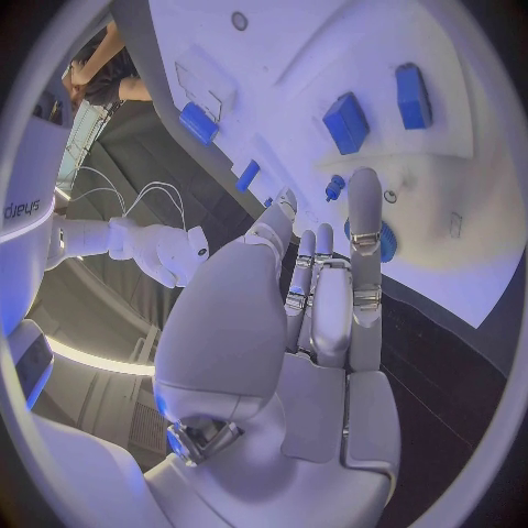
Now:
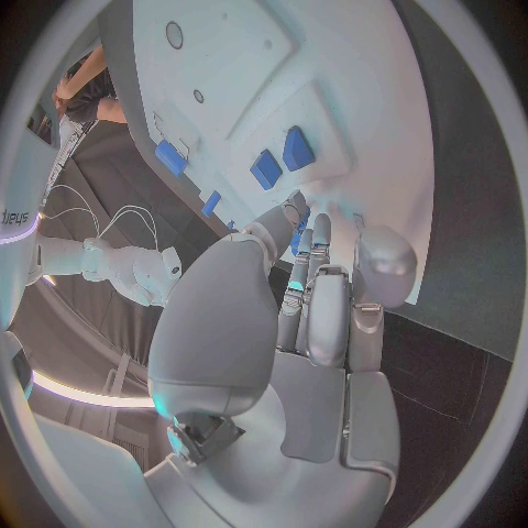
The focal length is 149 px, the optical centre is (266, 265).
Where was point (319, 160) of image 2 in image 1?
[438, 126]
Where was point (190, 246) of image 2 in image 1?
[220, 225]
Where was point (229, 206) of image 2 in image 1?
[269, 180]
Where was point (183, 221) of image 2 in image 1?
[213, 198]
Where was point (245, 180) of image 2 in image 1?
[299, 145]
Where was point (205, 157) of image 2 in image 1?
[241, 117]
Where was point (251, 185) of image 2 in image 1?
[307, 151]
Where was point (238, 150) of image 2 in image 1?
[295, 98]
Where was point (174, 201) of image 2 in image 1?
[203, 178]
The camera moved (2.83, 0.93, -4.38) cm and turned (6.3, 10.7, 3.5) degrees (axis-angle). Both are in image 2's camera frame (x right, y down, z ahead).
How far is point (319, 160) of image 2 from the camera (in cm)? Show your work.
Same point in image 1: (438, 126)
Lens distortion: too large to triangulate
Depth by eye ≈ 8.9 cm
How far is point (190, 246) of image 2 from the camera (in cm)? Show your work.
Same point in image 1: (220, 225)
Lens distortion: too large to triangulate
Depth by eye ≈ 121.8 cm
